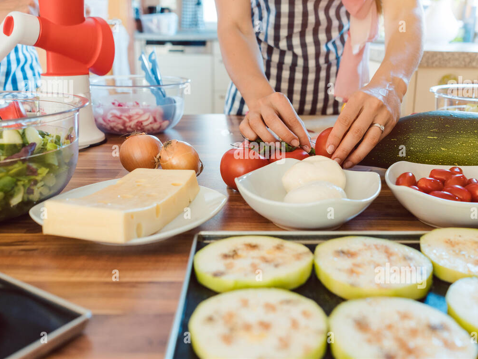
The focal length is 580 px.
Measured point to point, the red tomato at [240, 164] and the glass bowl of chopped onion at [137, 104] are 0.360 meters apart.
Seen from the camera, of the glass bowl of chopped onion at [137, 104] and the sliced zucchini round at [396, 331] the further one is the glass bowl of chopped onion.
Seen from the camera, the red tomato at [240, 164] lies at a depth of 0.729 meters.
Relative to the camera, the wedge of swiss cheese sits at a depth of 0.570 meters.
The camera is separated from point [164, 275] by 0.540 meters.
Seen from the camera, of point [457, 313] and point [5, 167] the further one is point [5, 167].
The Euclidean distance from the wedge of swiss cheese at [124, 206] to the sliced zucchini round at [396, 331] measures 0.283 meters.
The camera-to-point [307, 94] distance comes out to 1.286 meters.
